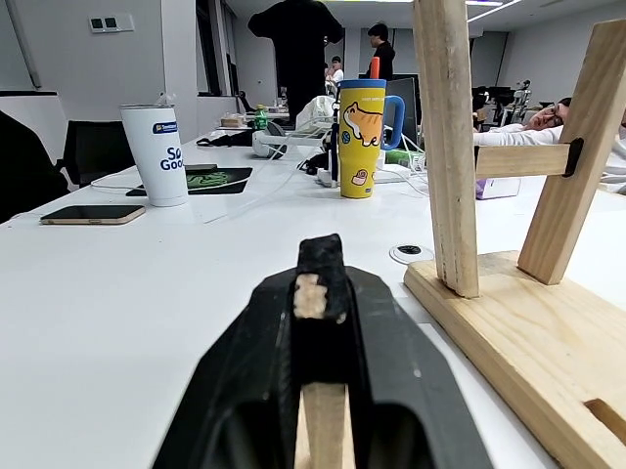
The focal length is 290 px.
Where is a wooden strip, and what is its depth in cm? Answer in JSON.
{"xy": [544, 160], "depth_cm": 24.1}
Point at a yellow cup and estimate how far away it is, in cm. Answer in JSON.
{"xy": [364, 100], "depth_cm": 52.4}
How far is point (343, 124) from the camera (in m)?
0.558
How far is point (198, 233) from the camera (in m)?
0.440
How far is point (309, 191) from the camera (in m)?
0.659
